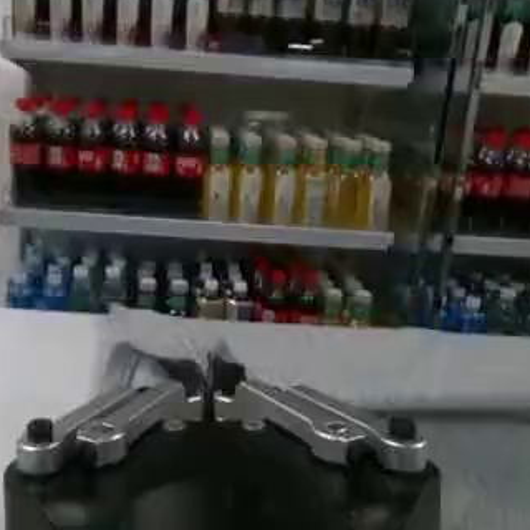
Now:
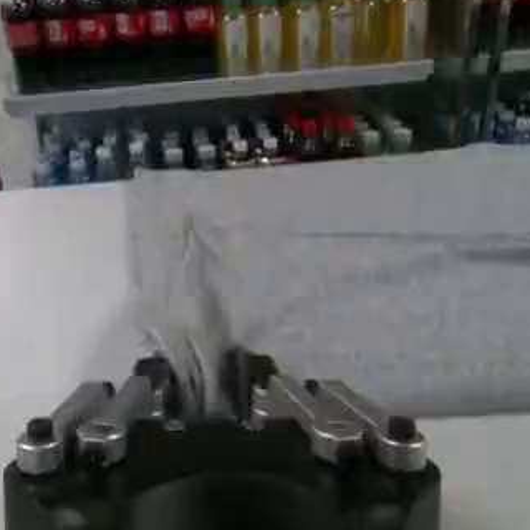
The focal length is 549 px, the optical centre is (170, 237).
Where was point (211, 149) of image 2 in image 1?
[183, 284]
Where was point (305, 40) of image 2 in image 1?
[281, 199]
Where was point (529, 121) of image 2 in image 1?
[477, 301]
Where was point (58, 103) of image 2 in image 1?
[46, 219]
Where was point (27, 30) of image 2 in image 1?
[31, 151]
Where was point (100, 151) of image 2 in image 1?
[77, 270]
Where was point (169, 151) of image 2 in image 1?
[144, 280]
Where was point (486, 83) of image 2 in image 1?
[439, 260]
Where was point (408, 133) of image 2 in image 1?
[368, 296]
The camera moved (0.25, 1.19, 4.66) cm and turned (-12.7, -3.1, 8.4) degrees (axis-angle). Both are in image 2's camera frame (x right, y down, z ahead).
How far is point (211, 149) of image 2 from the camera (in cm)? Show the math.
In image 1: (183, 284)
Lens distortion: small
With the camera's turn undone = (183, 284) rotated by (12.7, 3.1, -8.4) degrees = (211, 157)
Shift in y = 157 − 149 = 8 px, too small to triangulate
Estimated depth ≈ 121.2 cm
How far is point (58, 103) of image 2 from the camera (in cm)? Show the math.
In image 1: (46, 219)
Lens distortion: small
With the camera's turn undone = (46, 219) rotated by (12.7, 3.1, -8.4) degrees = (63, 112)
Shift in y = 112 − 103 = 9 px, too small to triangulate
Estimated depth ≈ 113.2 cm
